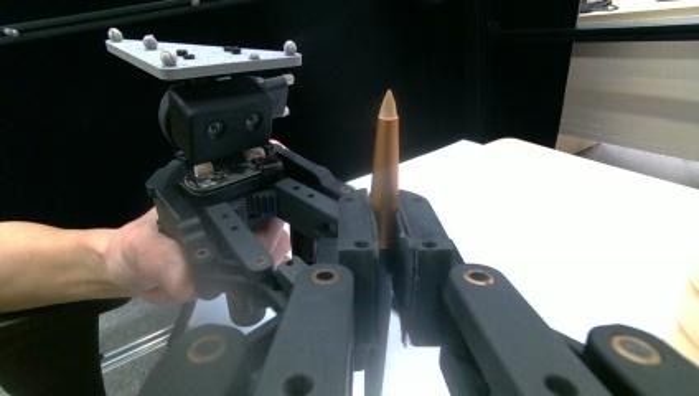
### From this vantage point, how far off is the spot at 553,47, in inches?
Roughly 46.0 inches

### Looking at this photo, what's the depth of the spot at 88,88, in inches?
Roughly 37.8 inches

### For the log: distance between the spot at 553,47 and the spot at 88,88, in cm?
Roughly 140.6 centimeters

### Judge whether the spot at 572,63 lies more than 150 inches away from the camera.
No

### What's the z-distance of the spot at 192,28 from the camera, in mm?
Roughly 1002 millimeters

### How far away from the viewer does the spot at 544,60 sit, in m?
Roughly 1.207 meters

